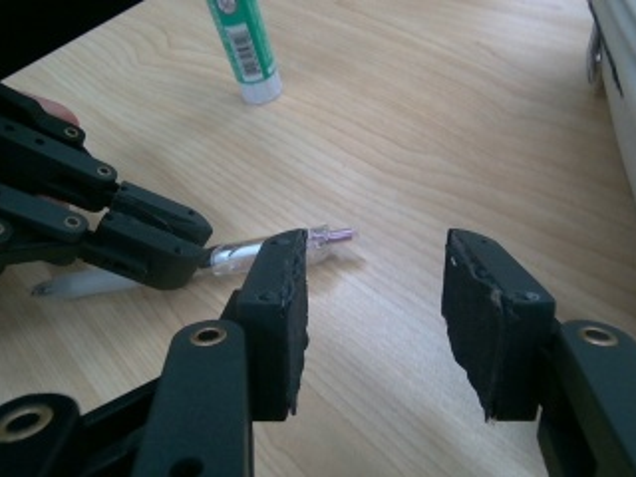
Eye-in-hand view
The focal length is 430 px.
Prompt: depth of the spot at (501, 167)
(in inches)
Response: 8 inches.

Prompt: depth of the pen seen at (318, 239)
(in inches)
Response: 7 inches.

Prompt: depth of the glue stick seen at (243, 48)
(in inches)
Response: 9 inches.

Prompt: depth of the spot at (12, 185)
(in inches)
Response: 7 inches.

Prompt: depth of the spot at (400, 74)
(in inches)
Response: 10 inches.

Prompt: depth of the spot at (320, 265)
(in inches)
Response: 7 inches.

